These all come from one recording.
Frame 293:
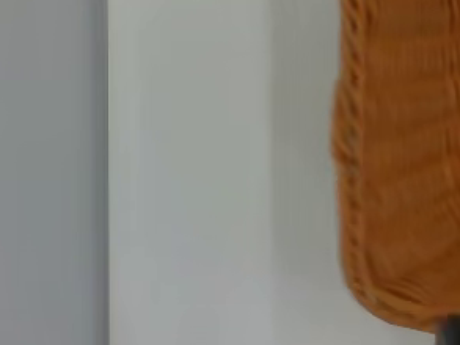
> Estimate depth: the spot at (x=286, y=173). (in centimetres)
approximately 57.2 cm
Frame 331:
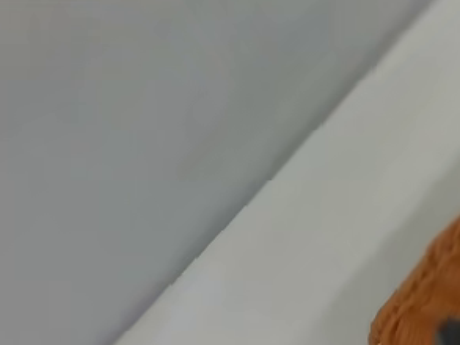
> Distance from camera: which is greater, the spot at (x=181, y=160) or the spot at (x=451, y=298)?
the spot at (x=181, y=160)
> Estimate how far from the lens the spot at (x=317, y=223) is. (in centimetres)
approximately 73.7 cm
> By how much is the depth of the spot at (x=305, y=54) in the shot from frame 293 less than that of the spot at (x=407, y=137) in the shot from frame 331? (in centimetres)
16.4 cm
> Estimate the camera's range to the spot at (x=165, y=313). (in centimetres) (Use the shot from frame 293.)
approximately 61.3 cm
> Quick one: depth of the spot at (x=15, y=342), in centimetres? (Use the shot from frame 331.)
approximately 72.6 cm
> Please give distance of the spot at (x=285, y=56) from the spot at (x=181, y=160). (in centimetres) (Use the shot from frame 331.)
approximately 11.1 cm
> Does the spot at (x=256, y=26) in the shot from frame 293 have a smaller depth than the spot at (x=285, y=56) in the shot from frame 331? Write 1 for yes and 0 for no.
1
